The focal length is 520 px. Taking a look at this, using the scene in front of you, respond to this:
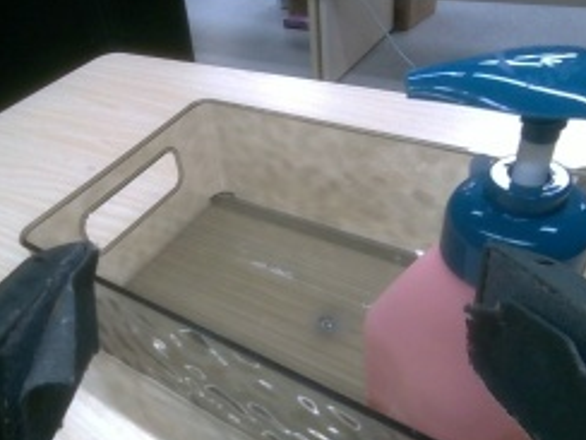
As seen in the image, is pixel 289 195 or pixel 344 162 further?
pixel 289 195

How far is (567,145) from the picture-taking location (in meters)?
0.396

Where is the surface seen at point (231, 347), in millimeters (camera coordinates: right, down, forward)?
(-22, 46, 185)

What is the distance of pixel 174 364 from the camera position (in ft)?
0.753

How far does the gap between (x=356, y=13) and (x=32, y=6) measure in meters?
1.059

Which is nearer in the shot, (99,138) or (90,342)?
(90,342)

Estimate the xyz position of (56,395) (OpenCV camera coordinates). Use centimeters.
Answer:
(-3.6, 2.7, 7.5)

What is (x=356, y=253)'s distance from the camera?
1.064 ft

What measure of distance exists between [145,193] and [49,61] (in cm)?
95.2

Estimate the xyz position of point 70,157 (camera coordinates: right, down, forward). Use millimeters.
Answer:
(-197, -56, 445)

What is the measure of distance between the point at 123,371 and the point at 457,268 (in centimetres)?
19.4

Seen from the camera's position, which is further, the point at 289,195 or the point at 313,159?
the point at 289,195

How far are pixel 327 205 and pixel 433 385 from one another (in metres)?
0.189

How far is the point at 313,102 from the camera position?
0.481m

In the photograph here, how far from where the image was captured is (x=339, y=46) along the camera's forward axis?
1.769 m

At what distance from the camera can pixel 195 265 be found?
1.072ft

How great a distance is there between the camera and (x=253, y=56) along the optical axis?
6.845ft

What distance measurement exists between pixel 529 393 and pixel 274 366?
0.342ft

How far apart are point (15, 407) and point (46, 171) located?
0.413 m

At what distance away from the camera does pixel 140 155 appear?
299 millimetres

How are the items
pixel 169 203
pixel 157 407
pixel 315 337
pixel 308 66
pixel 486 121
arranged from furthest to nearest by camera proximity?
pixel 308 66 > pixel 486 121 > pixel 169 203 > pixel 315 337 > pixel 157 407

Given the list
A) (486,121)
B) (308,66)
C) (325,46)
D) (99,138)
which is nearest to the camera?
(486,121)

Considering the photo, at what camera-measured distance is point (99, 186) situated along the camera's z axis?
0.279 meters
